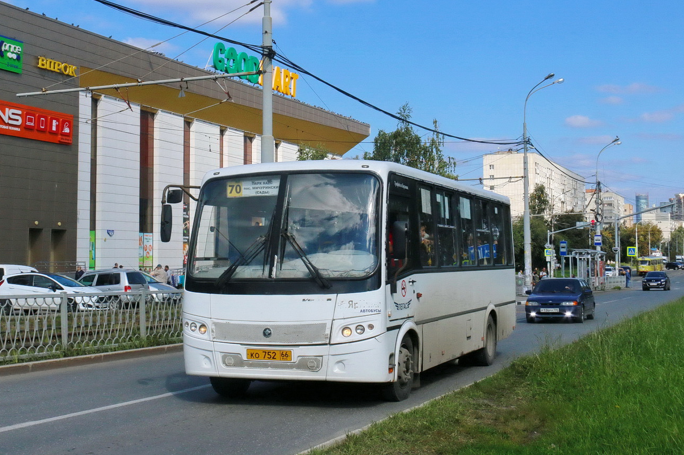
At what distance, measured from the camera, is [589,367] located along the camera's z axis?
10.2 meters

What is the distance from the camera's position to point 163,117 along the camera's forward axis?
50063 millimetres

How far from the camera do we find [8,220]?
130 feet

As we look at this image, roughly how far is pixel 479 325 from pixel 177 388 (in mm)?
5044

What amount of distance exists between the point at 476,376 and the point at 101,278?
71.0 ft

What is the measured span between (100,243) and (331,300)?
3932 cm

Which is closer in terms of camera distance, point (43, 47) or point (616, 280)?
point (43, 47)

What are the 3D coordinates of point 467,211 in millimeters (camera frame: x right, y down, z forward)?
(1967, -248, 12429)

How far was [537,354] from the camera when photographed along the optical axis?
38.0ft

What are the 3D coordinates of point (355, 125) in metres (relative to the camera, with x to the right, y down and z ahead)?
(1.23, -9.38, 72.47)

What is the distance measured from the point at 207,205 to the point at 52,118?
35432mm

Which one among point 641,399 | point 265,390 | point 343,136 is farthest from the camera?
point 343,136

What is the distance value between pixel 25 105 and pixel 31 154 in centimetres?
253

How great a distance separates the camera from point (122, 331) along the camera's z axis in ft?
50.7

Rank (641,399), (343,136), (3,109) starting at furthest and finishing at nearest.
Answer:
1. (343,136)
2. (3,109)
3. (641,399)

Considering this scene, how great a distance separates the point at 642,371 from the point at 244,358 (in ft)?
15.9

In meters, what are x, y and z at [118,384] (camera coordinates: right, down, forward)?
(-3.14, 2.20, 11.07)

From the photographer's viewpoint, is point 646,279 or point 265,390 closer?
point 265,390

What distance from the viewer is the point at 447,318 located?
11054 millimetres

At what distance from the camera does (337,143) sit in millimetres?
71133

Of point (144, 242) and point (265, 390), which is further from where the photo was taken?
point (144, 242)

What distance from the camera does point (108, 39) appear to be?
45.0 metres

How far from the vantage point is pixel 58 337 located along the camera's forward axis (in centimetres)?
1406
